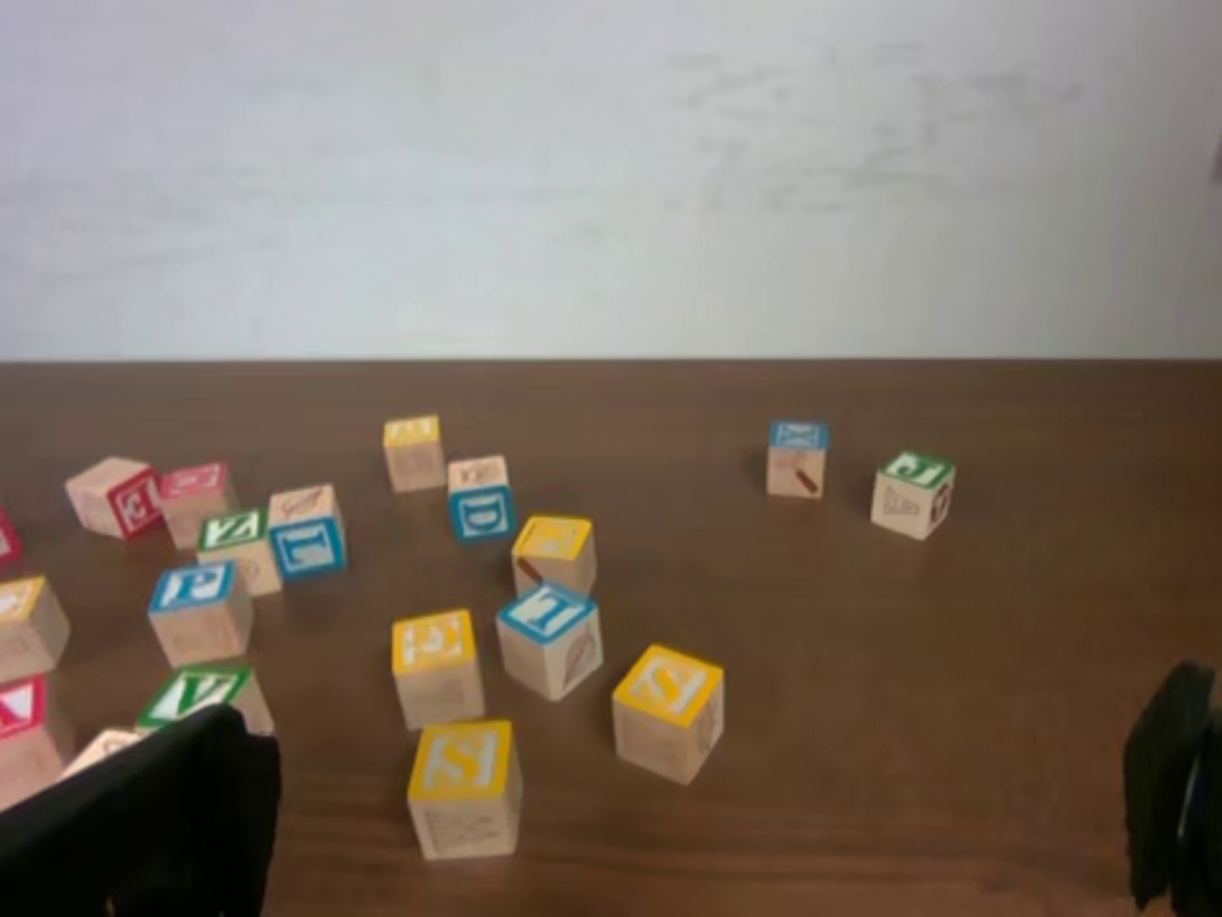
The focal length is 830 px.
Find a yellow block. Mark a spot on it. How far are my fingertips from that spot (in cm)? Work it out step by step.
Where the fingertips would meet: at (658, 759), depth ≈ 9.5 cm
Yellow block: at (459, 773), depth ≈ 26.4 cm
Ahead = object depth - fingertip depth = 26.4 - 9.5 = 16.9 cm
Right of the fingertips ≈ -6.4 cm
Down from the fingertips ≈ 6.7 cm
Distance = sqrt(ahead^2 + right^2 + down^2) = sqrt(16.9^2 + (-6.4)^2 + 6.7^2) = 19.3 cm
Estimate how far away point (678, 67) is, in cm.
55.1
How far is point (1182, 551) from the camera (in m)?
0.42
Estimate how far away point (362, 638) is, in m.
0.38
